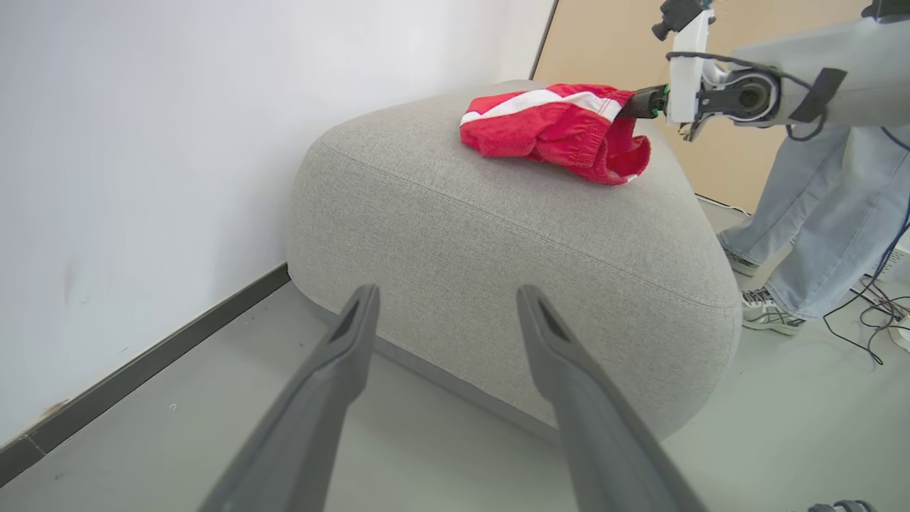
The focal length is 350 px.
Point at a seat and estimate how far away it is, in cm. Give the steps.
Location: (498, 235)
Endpoints: (318, 138), (735, 351)
Apparent size = √((735 - 318)² + (351 - 138)²) = 468 px
Actual size ≈ 51.0 cm
Distance = focal length · actual size / apparent size = 350 · 51.0 / 468 = 38.1 cm
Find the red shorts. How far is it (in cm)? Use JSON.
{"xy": [554, 131], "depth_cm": 37.1}
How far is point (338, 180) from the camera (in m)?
0.397
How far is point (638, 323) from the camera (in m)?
0.330
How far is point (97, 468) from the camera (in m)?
0.346
